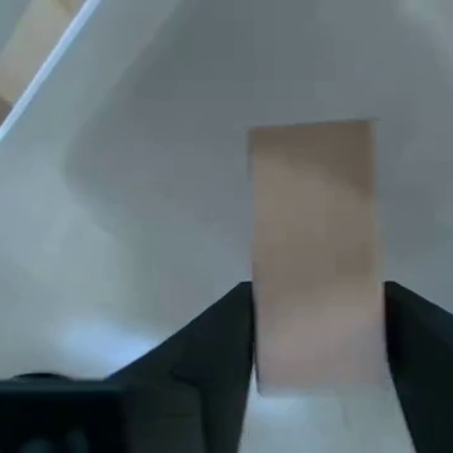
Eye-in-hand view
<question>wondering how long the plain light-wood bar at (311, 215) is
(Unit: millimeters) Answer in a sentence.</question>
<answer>A ruler laid along the plain light-wood bar at (311, 215) would read about 58 millimeters.</answer>
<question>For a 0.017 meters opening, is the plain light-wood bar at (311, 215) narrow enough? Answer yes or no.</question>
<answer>no</answer>
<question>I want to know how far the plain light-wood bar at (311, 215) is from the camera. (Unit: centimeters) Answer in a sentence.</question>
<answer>Relative to the camera, the plain light-wood bar at (311, 215) sits at a depth of 8.9 centimeters.</answer>
